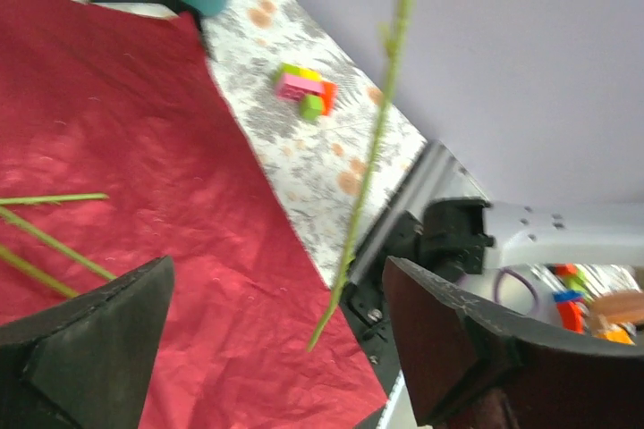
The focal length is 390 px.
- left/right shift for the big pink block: Right by 2.0 cm.
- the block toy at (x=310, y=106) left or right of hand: Right.
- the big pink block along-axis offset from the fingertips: 41.1 cm.
